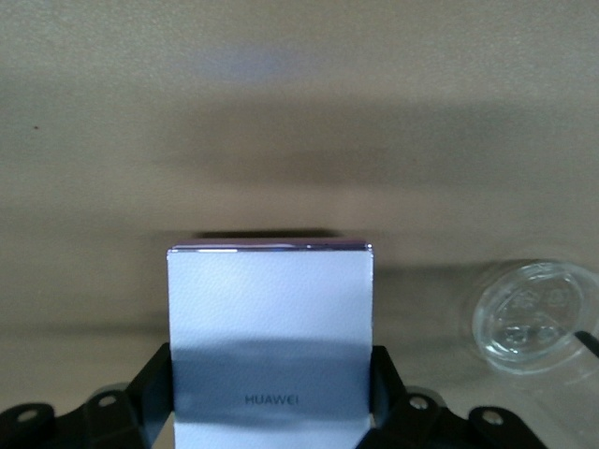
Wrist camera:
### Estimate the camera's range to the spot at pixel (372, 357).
around 0.137 meters

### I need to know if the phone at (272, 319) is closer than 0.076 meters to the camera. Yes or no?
no

